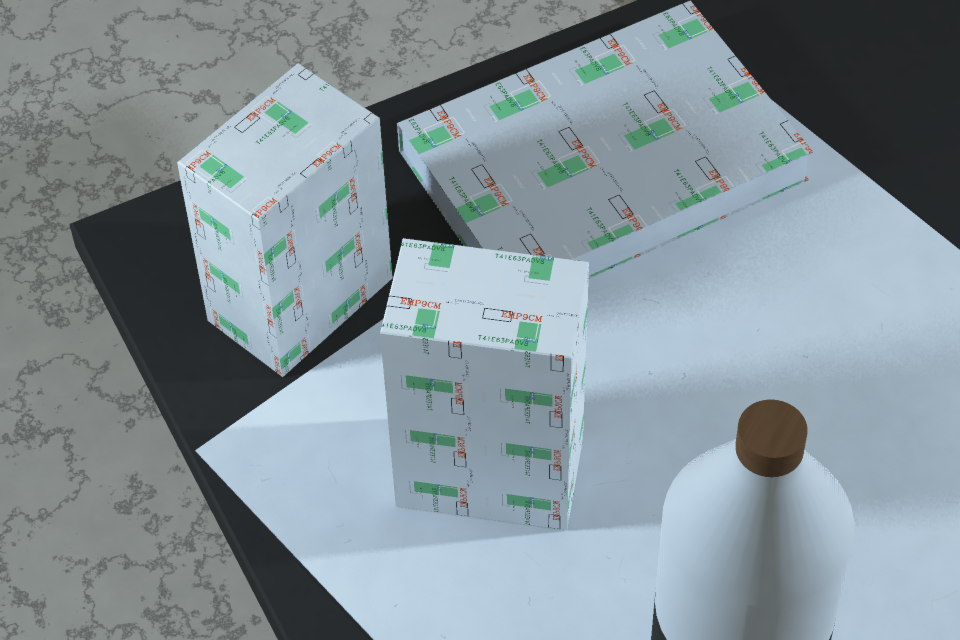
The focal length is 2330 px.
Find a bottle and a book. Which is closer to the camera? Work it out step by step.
Bottle: pixel (753, 538), depth ≈ 102.9 cm
Book: pixel (607, 146), depth ≈ 146.5 cm
Comparison: 102.9 < 146.5
Closer: bottle
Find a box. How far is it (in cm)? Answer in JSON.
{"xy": [289, 217], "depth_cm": 130.2}
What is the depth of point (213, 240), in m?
1.34
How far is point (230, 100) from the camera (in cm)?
278.0
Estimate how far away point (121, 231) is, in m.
1.47
